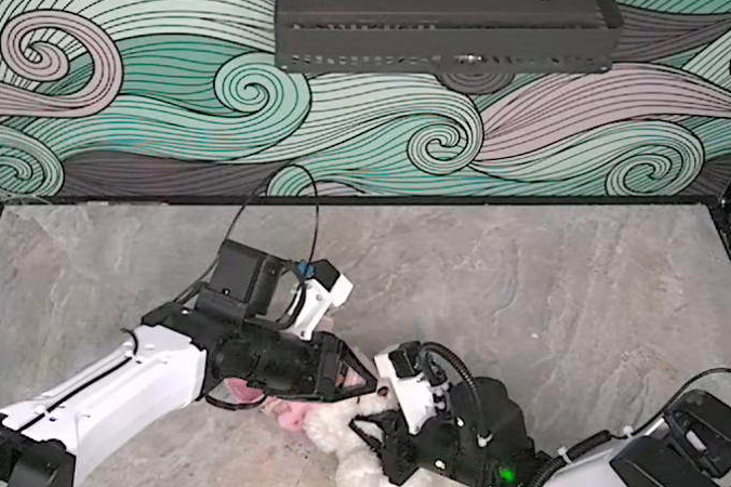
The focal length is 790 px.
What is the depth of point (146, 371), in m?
0.591
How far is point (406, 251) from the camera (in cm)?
117.8
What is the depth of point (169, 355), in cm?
61.7
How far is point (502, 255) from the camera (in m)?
1.166
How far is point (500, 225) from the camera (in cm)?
120.5
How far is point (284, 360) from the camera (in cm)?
76.8
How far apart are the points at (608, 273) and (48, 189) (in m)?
0.877
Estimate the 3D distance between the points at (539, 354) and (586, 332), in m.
0.081
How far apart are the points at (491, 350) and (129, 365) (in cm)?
60.0
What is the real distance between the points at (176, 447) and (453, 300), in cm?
43.4
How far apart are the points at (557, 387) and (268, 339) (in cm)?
44.8
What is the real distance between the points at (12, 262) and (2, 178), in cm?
16.8
